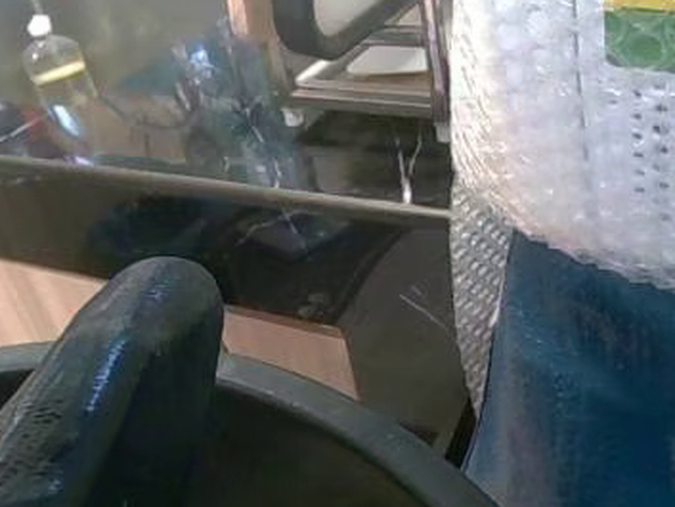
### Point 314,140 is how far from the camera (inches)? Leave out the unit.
18.2

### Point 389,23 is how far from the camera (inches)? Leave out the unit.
15.7

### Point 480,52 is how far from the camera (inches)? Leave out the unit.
7.3

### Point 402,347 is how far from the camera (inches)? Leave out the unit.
17.4

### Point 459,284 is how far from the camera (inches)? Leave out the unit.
13.4

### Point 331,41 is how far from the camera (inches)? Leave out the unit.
13.9

